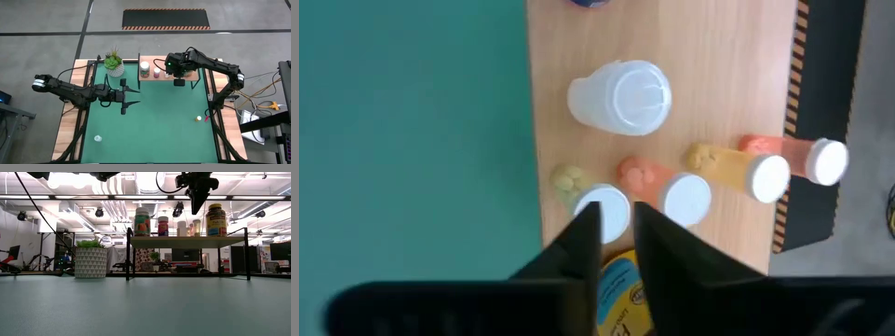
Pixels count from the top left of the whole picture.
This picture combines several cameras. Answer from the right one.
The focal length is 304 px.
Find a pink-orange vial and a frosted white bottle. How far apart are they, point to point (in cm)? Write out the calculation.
Pink-orange vial: at (795, 155), depth ≈ 18.2 cm
Frosted white bottle: at (619, 97), depth ≈ 12.4 cm
Gap in the image plane ≈ 11.4 cm
Depth gap = 18.2 − 12.4 = 5.8 cm
Total distance = √(gap in the image plane² + depth gap²) = √(11.4² + 5.8²) = 12.8 cm
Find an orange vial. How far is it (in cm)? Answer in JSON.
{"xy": [668, 190], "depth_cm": 13.9}
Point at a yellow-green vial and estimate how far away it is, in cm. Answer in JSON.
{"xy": [615, 211], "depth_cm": 13.1}
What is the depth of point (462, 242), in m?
0.181
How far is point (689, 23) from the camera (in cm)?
19.3
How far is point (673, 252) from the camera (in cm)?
6.9
